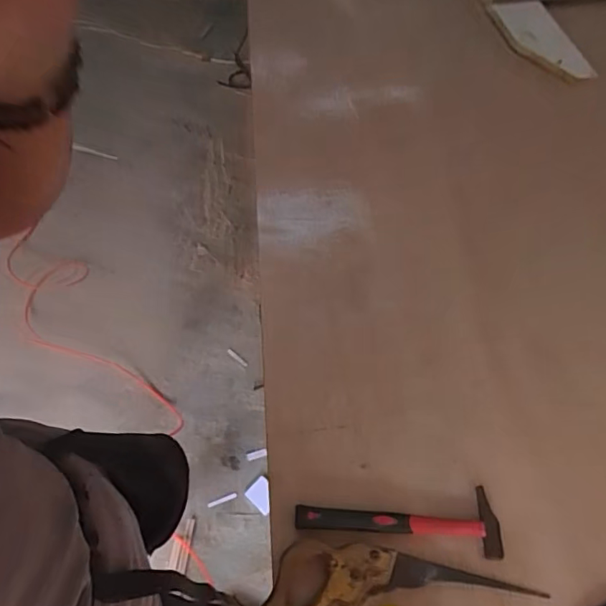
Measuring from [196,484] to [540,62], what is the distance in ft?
4.513

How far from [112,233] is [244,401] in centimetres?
99.7

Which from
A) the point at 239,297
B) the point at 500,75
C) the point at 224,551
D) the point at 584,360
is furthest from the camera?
the point at 239,297

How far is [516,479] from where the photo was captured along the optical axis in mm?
649

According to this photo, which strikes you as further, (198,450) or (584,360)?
(198,450)

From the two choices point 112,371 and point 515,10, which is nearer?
point 515,10

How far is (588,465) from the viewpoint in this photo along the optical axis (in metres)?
0.663

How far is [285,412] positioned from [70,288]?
5.022ft

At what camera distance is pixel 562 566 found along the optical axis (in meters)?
0.595

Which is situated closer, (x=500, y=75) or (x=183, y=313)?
(x=500, y=75)

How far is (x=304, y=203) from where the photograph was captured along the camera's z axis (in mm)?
919

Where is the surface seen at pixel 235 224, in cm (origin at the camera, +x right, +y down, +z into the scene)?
(-28.8, -33.0, 216.3)

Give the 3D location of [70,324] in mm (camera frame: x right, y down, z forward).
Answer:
(-886, 82, 1895)

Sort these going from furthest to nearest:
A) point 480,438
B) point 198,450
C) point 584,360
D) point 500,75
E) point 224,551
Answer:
point 198,450
point 224,551
point 500,75
point 584,360
point 480,438

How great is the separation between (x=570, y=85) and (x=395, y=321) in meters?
0.705

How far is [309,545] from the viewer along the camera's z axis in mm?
583

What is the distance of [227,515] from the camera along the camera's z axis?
1.447 meters

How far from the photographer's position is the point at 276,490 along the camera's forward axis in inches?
24.27

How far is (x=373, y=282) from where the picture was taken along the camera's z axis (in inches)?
31.98

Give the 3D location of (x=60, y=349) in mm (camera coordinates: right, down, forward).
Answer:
(-828, 159, 1692)

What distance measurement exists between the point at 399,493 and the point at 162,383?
120.7 cm

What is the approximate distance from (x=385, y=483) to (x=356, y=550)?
9.7 cm

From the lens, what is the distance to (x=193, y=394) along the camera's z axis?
1666 millimetres
